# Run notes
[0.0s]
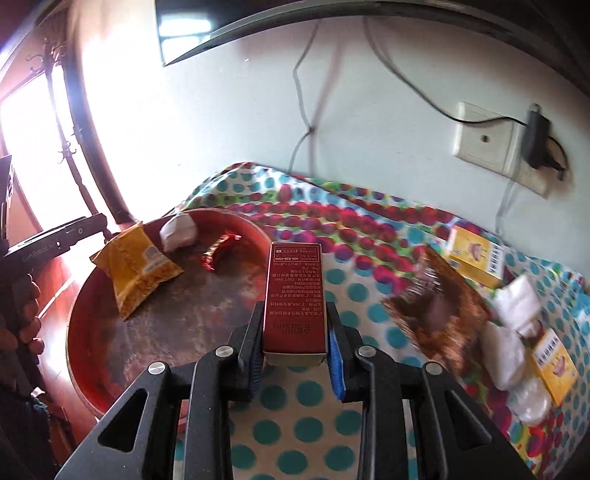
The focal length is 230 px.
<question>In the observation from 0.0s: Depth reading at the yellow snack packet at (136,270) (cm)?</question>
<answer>26.6</answer>
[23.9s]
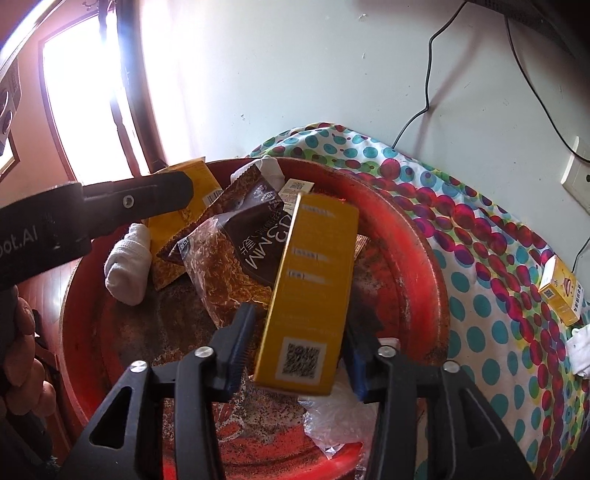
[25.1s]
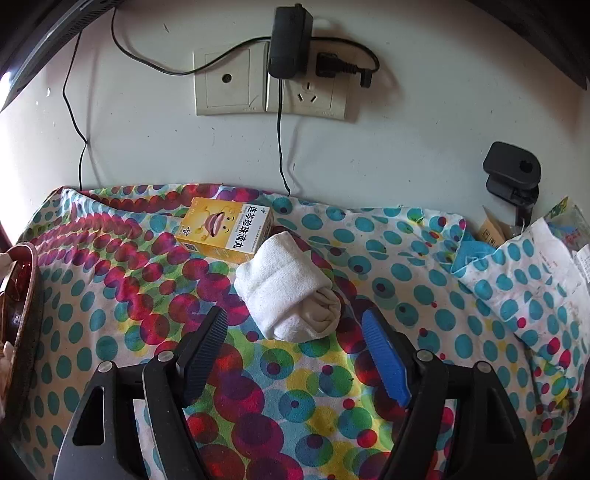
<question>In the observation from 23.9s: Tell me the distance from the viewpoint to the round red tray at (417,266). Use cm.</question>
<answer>16.1</answer>
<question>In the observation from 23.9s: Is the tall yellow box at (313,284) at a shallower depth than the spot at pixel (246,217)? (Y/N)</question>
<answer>Y</answer>
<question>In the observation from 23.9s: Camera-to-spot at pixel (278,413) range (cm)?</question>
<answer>11.5</answer>
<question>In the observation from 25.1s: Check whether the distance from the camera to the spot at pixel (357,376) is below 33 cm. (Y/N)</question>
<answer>Y</answer>
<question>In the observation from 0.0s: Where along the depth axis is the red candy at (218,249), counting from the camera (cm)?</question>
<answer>29.0</answer>
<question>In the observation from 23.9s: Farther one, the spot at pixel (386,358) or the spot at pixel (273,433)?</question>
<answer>spot at pixel (273,433)</answer>
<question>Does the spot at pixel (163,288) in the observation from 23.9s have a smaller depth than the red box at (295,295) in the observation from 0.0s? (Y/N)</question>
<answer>N</answer>
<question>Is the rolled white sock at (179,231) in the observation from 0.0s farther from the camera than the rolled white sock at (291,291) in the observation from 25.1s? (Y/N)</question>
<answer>Y</answer>
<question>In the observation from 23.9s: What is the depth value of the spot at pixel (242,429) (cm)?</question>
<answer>10.7</answer>
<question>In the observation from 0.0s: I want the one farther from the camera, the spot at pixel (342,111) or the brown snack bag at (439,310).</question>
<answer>spot at pixel (342,111)</answer>
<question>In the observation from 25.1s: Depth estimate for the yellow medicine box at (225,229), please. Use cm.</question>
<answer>19.7</answer>
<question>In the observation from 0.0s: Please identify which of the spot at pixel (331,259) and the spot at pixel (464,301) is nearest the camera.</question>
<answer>spot at pixel (464,301)</answer>
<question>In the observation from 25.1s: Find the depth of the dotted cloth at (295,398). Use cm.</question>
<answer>13.1</answer>
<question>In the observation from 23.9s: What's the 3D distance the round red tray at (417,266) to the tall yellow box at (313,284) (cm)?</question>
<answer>11.9</answer>
